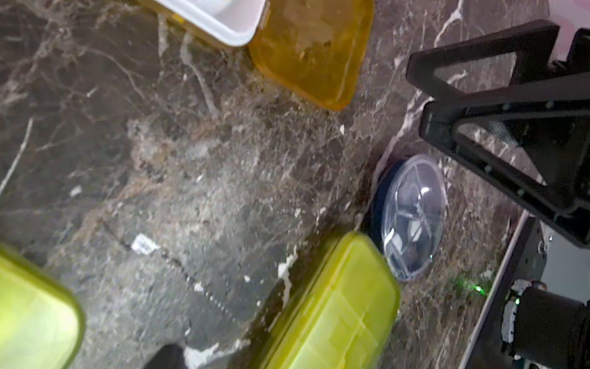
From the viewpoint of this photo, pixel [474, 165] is 18.2 cm away.
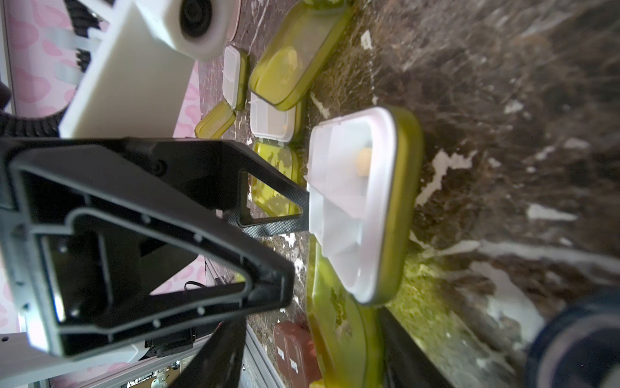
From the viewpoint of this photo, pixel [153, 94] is 10.6 cm away.
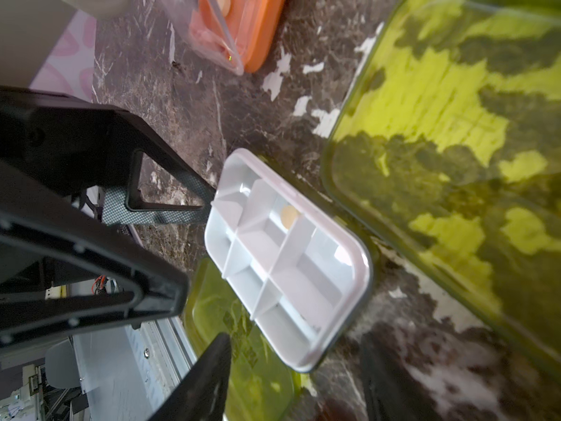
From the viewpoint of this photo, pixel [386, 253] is 8.9 cm away.
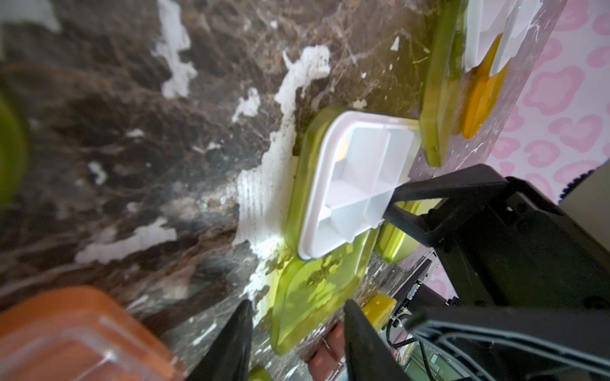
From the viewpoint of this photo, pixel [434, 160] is 13.2 cm away.
